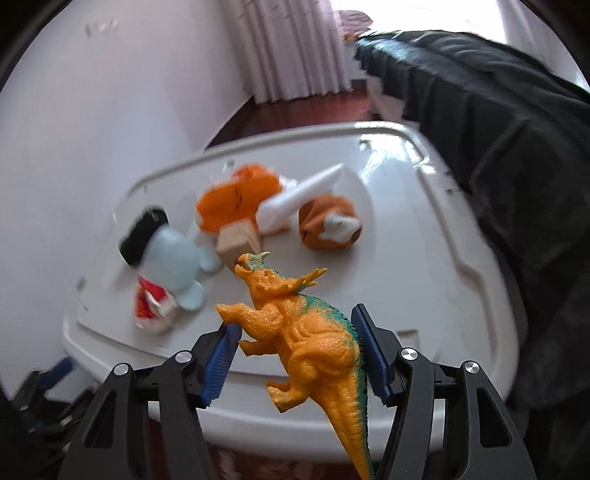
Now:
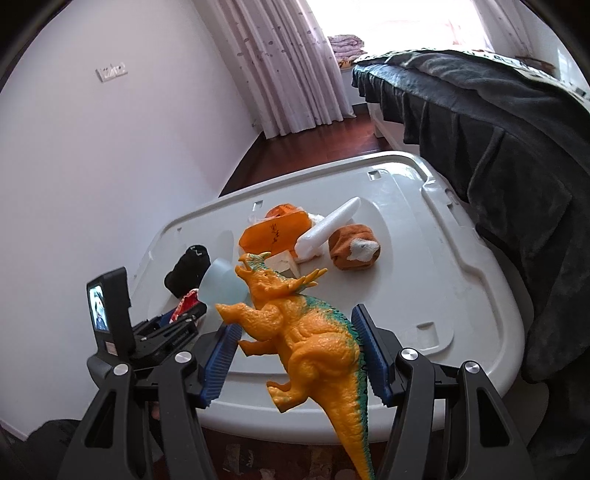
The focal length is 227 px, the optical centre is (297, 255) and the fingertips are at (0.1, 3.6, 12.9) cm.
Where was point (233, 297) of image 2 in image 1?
[185, 270]
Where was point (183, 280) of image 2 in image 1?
[136, 245]
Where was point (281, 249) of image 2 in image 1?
[241, 217]
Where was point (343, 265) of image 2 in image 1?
[313, 244]
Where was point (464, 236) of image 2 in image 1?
[464, 229]
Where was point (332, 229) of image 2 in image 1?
[304, 198]
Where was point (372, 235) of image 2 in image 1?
[353, 210]
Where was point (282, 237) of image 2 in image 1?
[245, 203]
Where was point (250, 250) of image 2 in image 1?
[209, 215]
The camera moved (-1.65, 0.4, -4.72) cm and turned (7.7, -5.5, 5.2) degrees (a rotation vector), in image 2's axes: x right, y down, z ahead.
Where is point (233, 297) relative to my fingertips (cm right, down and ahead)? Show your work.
In image 1: (185, 270)
Lens distortion: too large to triangulate
Depth by eye ≈ 25.5 cm
Right of the camera ≈ -7.5 cm
Down from the camera ≈ 4.8 cm
Offset = (right, down, depth) - fingertips = (-7.5, 4.8, 25.5) - (0.1, 3.6, 12.9) = (-7.6, 1.2, 12.6) cm
Would the fingertips close on that exact spot? no
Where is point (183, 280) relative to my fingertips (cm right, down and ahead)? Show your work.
In image 1: (136, 245)
Lens distortion: too large to triangulate
Depth by eye ≈ 32.5 cm
Right of the camera ≈ -18.1 cm
Down from the camera ≈ 3.9 cm
Offset = (right, down, depth) - fingertips = (-18.1, 3.9, 32.5) - (0.1, 3.6, 12.9) = (-18.2, 0.3, 19.6) cm
Would the fingertips close on that exact spot? no
